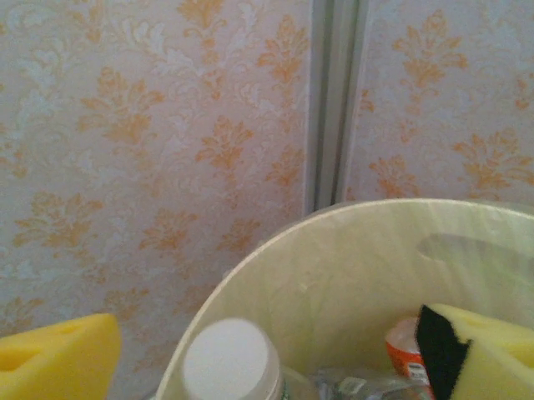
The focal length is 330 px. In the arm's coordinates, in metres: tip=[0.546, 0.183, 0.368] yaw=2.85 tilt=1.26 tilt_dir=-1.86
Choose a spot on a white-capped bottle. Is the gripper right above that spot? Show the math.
White-capped bottle: at (230, 363)
Spot straight below the gripper: (269, 381)
Error right in the image ~ -0.016 m
Error up in the image ~ 0.008 m
Image right, in the arm's axes = (cos(yaw), sin(yaw)) = (cos(2.85), sin(2.85)) = (-0.958, 0.287)
Image up, in the arm's axes = (-sin(yaw), cos(yaw)) = (-0.287, -0.958)
Move = error right * image right + error up * image up = -0.016 * (-0.958, 0.287) + 0.008 * (-0.287, -0.958) = (0.013, -0.012) m
New position = tip + move = (0.546, 0.183) + (0.013, -0.012) = (0.559, 0.171) m
Length of the move = sqrt(0.013**2 + (-0.012)**2) = 0.018 m
Lined up (within 0.02 m)? 0.018 < 0.02, so yes
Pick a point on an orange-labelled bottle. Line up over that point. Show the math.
Orange-labelled bottle: at (407, 350)
Spot straight below the gripper: (269, 381)
Error right in the image ~ 0.093 m
Error up in the image ~ 0.048 m
Image right, in the arm's axes = (cos(yaw), sin(yaw)) = (cos(2.85), sin(2.85)) = (-0.958, 0.287)
Image up, in the arm's axes = (-sin(yaw), cos(yaw)) = (-0.287, -0.958)
Move = error right * image right + error up * image up = 0.093 * (-0.958, 0.287) + 0.048 * (-0.287, -0.958) = (-0.103, -0.019) m
New position = tip + move = (0.546, 0.183) + (-0.103, -0.019) = (0.443, 0.164) m
Length of the move = sqrt((-0.103)**2 + (-0.019)**2) = 0.105 m
Lined up before moving (within 0.02 m)? 0.105 >= 0.02, so no
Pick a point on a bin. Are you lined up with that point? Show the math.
Bin: at (334, 267)
Spot straight below the gripper: (269, 381)
Error right in the image ~ 0.042 m
Error up in the image ~ 0.080 m
Image right, in the arm's axes = (cos(yaw), sin(yaw)) = (cos(2.85), sin(2.85)) = (-0.958, 0.287)
Image up, in the arm's axes = (-sin(yaw), cos(yaw)) = (-0.287, -0.958)
Move = error right * image right + error up * image up = 0.042 * (-0.958, 0.287) + 0.080 * (-0.287, -0.958) = (-0.063, -0.065) m
New position = tip + move = (0.546, 0.183) + (-0.063, -0.065) = (0.483, 0.118) m
Length of the move = sqrt((-0.063)**2 + (-0.065)**2) = 0.091 m
Lined up (within 0.02 m)? 0.091 >= 0.02, so no
